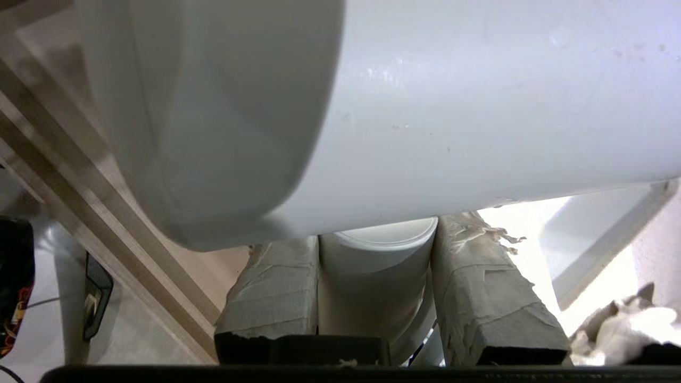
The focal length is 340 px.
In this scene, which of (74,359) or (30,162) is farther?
(74,359)

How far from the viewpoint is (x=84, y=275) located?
0.761m

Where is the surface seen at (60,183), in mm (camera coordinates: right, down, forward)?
(-454, -15, 555)

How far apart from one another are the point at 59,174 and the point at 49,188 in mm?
50

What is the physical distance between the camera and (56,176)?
1.816ft

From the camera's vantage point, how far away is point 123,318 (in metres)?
0.809

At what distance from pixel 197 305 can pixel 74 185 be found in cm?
33.6

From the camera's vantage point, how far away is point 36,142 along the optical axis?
0.557 meters

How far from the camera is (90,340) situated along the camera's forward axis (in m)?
0.772

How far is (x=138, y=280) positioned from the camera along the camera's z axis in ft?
1.983

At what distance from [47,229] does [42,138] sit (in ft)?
0.749

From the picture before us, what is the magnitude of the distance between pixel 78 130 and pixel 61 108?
1.90 inches

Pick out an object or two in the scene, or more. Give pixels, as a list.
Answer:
- white hair dryer [426,106]

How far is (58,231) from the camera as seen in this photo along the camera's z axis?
714 mm

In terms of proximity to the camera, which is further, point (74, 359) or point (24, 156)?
point (74, 359)

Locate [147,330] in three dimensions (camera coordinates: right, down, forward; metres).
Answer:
(-0.483, 0.342, 0.853)

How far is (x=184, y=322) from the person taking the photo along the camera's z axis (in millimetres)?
668

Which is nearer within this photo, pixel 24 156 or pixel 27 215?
pixel 24 156
